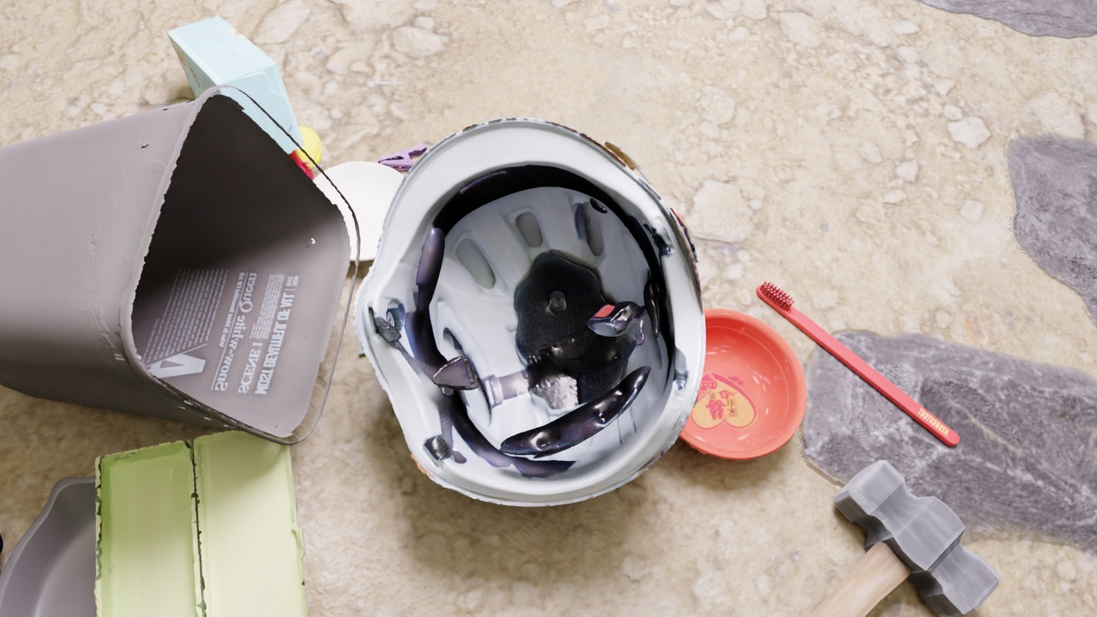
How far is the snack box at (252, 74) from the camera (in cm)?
67.8
